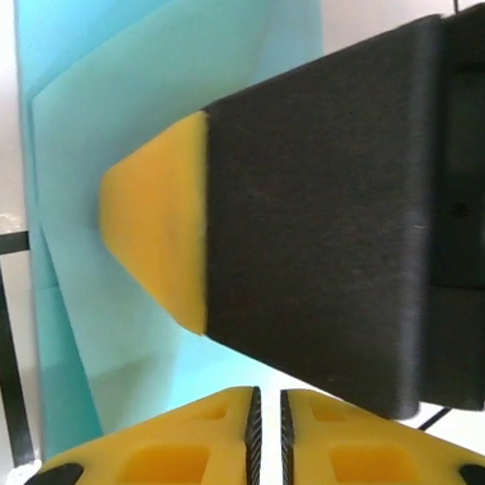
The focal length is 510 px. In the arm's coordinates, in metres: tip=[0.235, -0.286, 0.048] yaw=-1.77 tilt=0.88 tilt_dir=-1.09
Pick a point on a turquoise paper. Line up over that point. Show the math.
Turquoise paper: at (149, 19)
Spot straight below the gripper: (159, 371)
Error right in the image ≈ -0.005 m
Error up in the image ≈ 0.086 m
Image right, in the arm's axes = (cos(yaw), sin(yaw)) = (cos(-1.77), sin(-1.77)) = (-0.198, -0.980)
Image up, in the arm's axes = (-sin(yaw), cos(yaw)) = (0.980, -0.198)
Move = error right × image right + error up × image up = -0.005 × (-0.198, -0.980) + 0.086 × (0.980, -0.198) = (0.085, -0.012) m
New position = tip + move = (0.235, -0.286) + (0.085, -0.012) = (0.320, -0.298) m
Distance to move = √(0.085² + (-0.012)²) = 0.086 m
Lined up before the move (within 0.02 m)? 0.086 ≥ 0.02, so no
